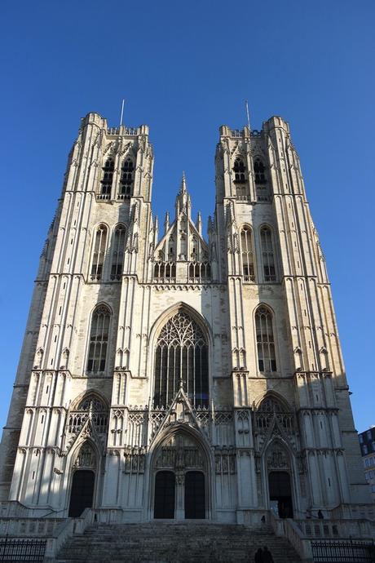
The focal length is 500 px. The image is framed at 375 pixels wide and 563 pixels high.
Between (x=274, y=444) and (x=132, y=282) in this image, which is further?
(x=132, y=282)

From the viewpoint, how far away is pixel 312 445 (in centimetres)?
2538

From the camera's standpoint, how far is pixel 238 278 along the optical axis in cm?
3088

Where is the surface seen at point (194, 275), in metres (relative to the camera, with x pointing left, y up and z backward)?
(-0.46, 0.40, -32.78)

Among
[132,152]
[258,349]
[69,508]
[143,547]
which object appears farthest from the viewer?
[132,152]

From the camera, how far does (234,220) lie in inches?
1325

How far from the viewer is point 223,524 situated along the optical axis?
23.2m

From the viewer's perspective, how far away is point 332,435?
25.6 m

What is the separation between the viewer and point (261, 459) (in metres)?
25.6

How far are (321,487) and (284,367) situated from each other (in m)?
6.91

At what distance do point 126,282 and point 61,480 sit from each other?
11824 mm

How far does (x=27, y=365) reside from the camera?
96.6ft

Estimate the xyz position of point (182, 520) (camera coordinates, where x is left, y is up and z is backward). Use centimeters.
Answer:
(26, -1172, -2445)

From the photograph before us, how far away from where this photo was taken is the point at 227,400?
2773 cm

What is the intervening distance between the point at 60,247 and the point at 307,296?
16.1 metres

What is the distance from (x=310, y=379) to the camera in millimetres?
27250

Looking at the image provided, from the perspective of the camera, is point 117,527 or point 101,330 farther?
point 101,330

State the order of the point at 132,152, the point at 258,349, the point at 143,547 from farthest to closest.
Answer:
the point at 132,152, the point at 258,349, the point at 143,547

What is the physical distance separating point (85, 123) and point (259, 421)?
86.9 ft

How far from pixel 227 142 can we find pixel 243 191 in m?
4.80

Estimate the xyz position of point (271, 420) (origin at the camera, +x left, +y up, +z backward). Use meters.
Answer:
(-4.53, -7.47, -26.73)

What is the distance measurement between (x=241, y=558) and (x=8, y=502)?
11152 millimetres

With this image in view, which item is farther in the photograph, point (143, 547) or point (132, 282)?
point (132, 282)
